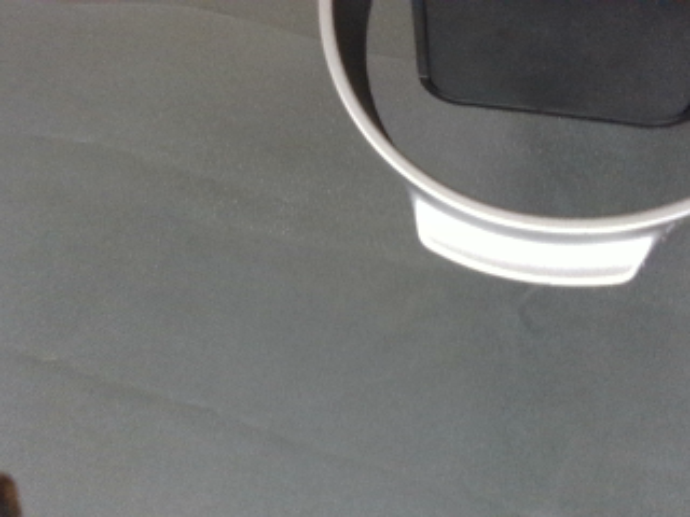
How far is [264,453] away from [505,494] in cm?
12.7

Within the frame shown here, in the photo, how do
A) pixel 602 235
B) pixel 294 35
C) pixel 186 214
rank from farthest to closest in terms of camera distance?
pixel 294 35 → pixel 186 214 → pixel 602 235

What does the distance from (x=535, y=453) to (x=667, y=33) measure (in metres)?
0.202

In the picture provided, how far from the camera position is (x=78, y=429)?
0.367 metres

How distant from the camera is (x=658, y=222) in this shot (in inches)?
5.48

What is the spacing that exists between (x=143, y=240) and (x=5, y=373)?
10.8cm

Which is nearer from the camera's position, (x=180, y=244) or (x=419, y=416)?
(x=419, y=416)

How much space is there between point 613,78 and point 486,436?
0.594 ft

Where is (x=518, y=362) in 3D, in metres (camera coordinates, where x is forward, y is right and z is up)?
(0.350, 0.086, -0.056)

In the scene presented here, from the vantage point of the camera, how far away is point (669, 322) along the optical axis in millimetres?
356

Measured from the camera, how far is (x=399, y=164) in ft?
0.498

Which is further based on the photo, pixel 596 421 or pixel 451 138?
pixel 451 138

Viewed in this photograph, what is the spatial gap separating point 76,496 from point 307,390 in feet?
0.437

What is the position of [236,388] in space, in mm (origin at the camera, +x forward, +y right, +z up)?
(372, -68, -74)

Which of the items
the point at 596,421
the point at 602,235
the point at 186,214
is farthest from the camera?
the point at 186,214

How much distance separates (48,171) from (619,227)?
40.1 cm

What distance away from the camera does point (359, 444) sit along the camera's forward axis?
34.8 cm

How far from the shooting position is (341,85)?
0.157 metres

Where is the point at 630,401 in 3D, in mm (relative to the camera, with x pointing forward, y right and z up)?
(339, 140, -74)

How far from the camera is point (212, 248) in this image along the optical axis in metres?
0.408

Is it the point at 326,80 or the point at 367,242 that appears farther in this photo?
the point at 326,80

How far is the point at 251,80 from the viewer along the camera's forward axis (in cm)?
45.9

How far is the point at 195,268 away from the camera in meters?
0.403
